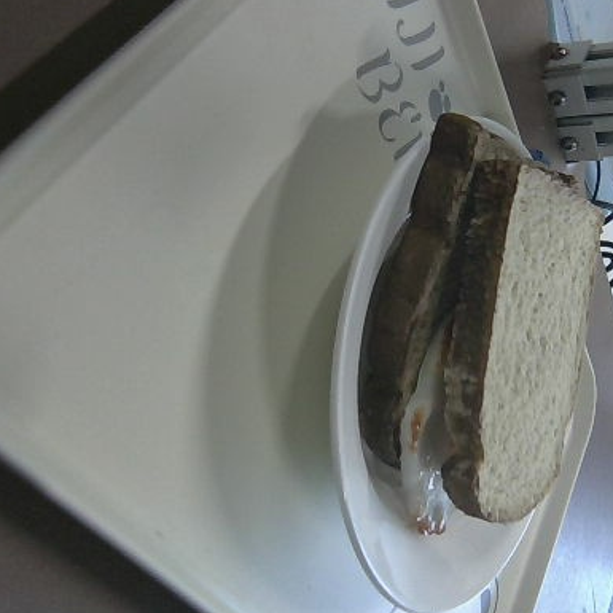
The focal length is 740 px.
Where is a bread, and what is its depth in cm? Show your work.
Position in the image: (516, 339)
Opposite edges: (491, 519), (542, 169)
Apparent size = √((542 − 491)² + (519 − 169)²) = 354 px
Actual size ≈ 13.4 cm
Depth = focal length × actual size ÷ apparent size = 740 × 13.4 ÷ 354 = 28.0 cm
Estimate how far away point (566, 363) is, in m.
0.331
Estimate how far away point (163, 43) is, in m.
0.201
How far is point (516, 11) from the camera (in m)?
0.397
